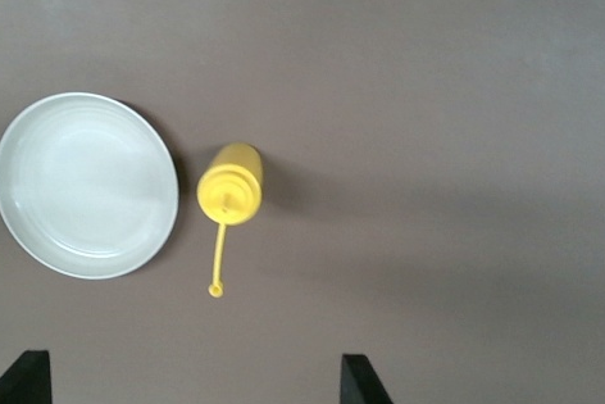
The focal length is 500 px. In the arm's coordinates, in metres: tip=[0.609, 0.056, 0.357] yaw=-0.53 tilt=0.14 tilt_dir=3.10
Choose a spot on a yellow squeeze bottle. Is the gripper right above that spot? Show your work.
Yellow squeeze bottle: at (231, 187)
Going straight down, the gripper lands at: (251, 211)
Error right in the picture ≈ -0.015 m
Error up in the picture ≈ 0.019 m
Picture right, in the arm's axes = (cos(yaw), sin(yaw)) = (cos(-0.53), sin(-0.53)) = (0.863, -0.506)
Picture up, in the arm's axes = (-sin(yaw), cos(yaw)) = (0.506, 0.863)
Move = error right · picture right + error up · picture up = -0.015 · (0.863, -0.506) + 0.019 · (0.506, 0.863) = (-0.003, 0.024) m
Goal = tip + move = (0.609, 0.056) + (-0.003, 0.024) = (0.606, 0.080) m
Distance to move = √((-0.003)² + 0.024²) = 0.024 m
Lined up (within 0.02 m)? 0.024 ≥ 0.02, so no
